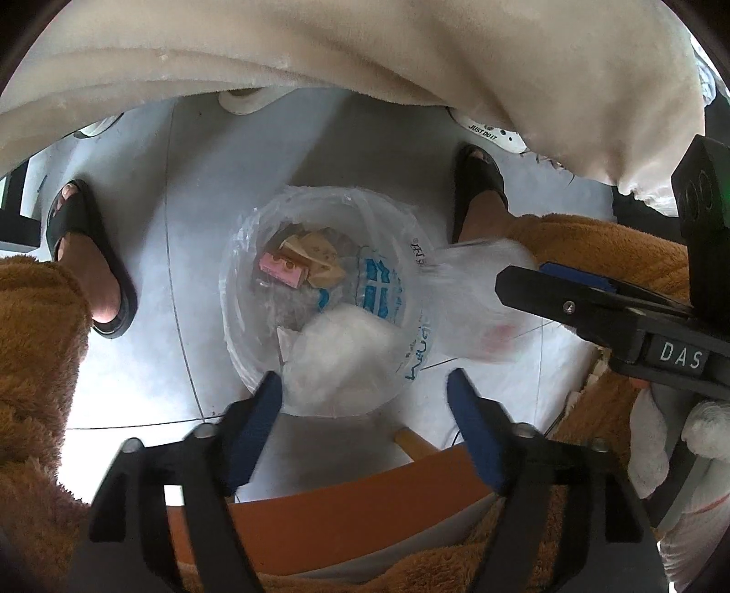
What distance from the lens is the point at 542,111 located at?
126 millimetres

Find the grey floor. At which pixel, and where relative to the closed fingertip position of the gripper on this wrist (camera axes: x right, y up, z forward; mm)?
(183,283), offset (-269, 66, 219)

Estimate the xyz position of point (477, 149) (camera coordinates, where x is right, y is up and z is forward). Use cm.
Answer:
(22.9, 31.9, 48.6)

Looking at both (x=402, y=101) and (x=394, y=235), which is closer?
(x=402, y=101)

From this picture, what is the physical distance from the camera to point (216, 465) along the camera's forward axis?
62mm

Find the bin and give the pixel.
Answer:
(320,297)

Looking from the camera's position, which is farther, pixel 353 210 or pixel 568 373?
pixel 568 373

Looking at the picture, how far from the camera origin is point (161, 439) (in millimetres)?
344

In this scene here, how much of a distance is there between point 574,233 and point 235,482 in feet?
1.305

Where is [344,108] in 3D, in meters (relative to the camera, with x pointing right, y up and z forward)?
(-0.039, 0.342, 0.405)

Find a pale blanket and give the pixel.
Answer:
(365, 59)

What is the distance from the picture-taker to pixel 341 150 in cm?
41.4

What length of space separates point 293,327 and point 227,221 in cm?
18.5

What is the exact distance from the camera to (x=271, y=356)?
0.358 m

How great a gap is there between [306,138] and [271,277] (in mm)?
233

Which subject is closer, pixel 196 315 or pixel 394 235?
pixel 394 235

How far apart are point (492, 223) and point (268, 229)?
0.349 meters

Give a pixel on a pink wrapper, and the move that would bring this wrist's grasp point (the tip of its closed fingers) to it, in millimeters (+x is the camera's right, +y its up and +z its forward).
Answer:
[281, 270], offset (-115, 80, 235)

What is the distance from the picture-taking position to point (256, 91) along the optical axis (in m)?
0.310

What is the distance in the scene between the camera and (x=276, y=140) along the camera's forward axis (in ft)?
1.226

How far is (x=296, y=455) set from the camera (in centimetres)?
43.2
